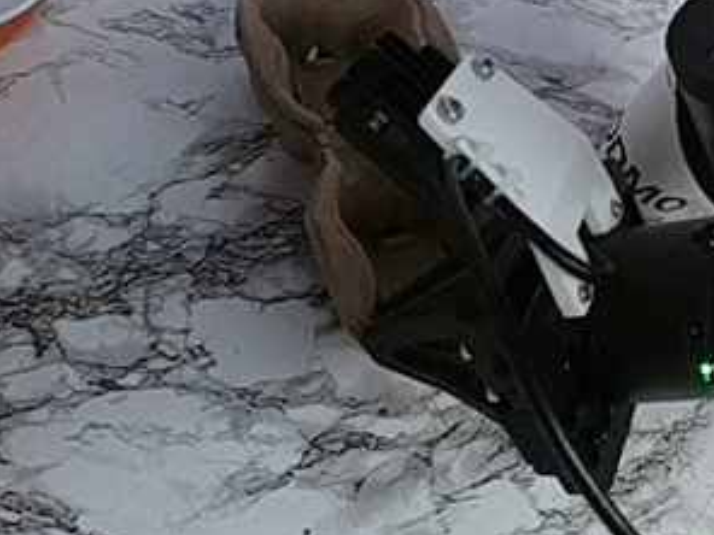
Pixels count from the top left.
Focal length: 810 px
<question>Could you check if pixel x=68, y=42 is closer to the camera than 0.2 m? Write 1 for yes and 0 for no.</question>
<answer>0</answer>
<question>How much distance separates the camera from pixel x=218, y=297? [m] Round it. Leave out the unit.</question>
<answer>0.36</answer>
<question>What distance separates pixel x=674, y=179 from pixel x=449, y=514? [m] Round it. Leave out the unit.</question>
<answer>0.22</answer>
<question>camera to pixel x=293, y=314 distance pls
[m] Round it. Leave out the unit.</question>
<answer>0.37</answer>
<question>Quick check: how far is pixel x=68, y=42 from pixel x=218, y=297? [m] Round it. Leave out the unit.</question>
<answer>0.16</answer>
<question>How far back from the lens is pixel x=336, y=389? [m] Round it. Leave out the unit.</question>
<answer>0.36</answer>
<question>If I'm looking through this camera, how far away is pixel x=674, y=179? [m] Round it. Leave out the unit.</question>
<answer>0.43</answer>
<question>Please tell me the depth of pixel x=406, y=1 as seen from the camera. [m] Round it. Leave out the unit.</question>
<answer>0.40</answer>
